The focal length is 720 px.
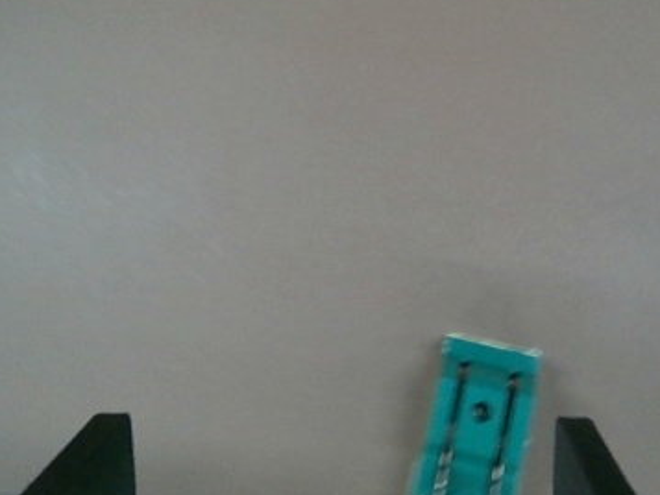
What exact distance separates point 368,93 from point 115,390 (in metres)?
0.202

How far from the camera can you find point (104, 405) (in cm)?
38.0

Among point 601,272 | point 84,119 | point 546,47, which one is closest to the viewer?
point 601,272

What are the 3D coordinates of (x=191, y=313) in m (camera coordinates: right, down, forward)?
(-0.070, 0.033, 0.380)

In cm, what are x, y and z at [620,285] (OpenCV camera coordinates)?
(14.2, 1.9, 34.3)

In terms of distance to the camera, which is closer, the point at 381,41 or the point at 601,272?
the point at 601,272

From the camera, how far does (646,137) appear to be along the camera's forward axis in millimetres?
352

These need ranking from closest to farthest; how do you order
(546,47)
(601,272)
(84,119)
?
(601,272)
(546,47)
(84,119)

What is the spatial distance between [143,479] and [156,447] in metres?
0.016

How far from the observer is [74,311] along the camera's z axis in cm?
39.1

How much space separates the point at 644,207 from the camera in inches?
13.65

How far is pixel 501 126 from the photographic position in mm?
366

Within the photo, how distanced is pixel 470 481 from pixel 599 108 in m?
0.196

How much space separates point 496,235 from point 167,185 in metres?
0.177

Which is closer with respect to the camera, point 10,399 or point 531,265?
point 531,265

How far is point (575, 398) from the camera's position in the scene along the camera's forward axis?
33.9 cm

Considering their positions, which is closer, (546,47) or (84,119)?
(546,47)

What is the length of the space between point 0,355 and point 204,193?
13.5cm

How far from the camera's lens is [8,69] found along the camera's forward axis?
0.424 meters

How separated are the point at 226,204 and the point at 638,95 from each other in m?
0.224

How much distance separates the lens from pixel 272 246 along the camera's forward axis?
37.8 cm

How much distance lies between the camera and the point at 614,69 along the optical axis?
360 mm

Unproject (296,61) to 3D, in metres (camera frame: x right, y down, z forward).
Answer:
(-0.018, -0.103, 0.393)
